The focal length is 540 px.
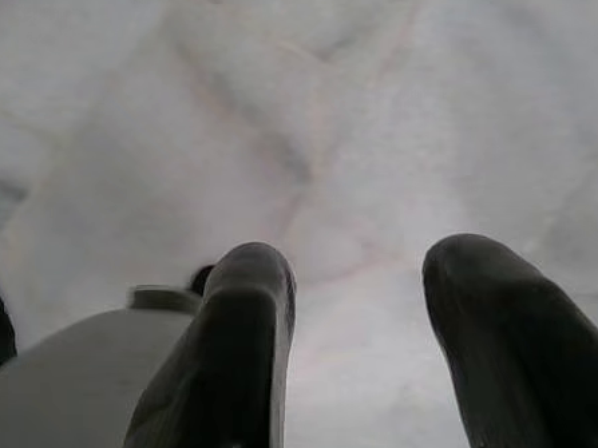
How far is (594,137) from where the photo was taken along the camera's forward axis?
2.129 feet

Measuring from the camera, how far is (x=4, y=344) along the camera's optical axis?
63.1cm

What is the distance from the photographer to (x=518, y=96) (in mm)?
643

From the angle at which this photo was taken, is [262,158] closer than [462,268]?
No

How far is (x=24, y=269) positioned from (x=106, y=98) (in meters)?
0.230

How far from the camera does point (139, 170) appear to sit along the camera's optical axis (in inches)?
25.14

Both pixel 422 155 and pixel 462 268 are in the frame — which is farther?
pixel 422 155

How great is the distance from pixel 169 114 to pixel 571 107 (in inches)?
18.56

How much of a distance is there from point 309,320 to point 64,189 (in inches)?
13.11

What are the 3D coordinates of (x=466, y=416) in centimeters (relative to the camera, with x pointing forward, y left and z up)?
(7.9, -2.4, -2.8)

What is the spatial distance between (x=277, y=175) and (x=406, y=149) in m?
0.154

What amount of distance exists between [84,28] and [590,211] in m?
0.636

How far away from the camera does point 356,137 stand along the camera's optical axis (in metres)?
0.640

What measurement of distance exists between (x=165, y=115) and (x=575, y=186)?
0.491 m

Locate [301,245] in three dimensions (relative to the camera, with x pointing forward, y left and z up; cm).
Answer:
(64.3, -0.3, -2.6)

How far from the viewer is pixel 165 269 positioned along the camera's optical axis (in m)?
0.644

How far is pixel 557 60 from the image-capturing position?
64.2 cm

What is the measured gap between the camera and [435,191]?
645 millimetres

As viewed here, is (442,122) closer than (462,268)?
No

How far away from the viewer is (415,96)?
64.0 centimetres

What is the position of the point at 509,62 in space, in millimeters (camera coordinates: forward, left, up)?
(641, -243, 188)
